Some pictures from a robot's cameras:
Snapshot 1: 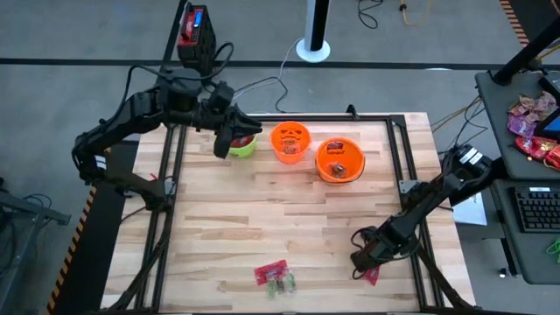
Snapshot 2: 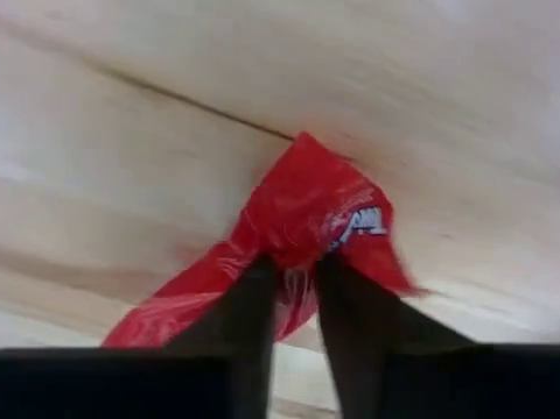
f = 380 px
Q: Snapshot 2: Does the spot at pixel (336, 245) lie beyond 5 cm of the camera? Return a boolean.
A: True
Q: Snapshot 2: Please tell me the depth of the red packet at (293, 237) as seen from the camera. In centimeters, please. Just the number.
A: 10.2
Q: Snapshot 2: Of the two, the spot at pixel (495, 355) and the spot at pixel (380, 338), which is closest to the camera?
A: spot at pixel (495, 355)
